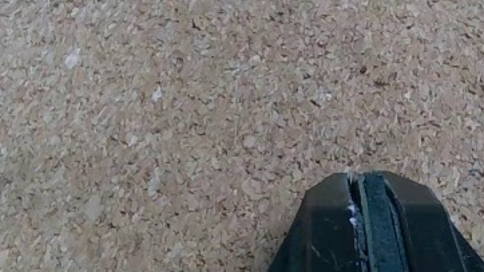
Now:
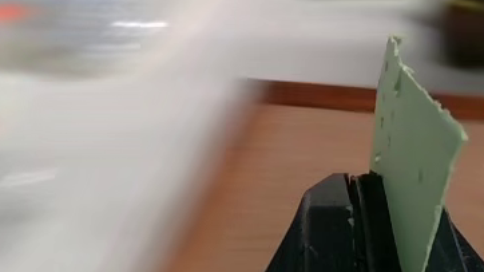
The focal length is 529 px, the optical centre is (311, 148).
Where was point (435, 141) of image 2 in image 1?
moved
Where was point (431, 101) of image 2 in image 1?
moved
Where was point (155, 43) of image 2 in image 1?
out of view
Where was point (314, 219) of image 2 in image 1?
on the gripper
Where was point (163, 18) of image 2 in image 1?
out of view
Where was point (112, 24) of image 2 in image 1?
out of view
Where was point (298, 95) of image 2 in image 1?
out of view
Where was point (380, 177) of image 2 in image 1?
on the gripper
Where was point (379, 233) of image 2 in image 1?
on the gripper
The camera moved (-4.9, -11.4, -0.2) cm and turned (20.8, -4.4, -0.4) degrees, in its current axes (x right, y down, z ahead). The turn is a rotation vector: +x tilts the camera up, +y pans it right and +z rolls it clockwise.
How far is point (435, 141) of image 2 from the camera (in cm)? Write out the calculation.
In image 1: it moved, so can't triangulate
Estimated depth ≈ 6.2 cm
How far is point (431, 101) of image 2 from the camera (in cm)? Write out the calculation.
In image 1: it moved, so can't triangulate
Estimated depth ≈ 6.5 cm
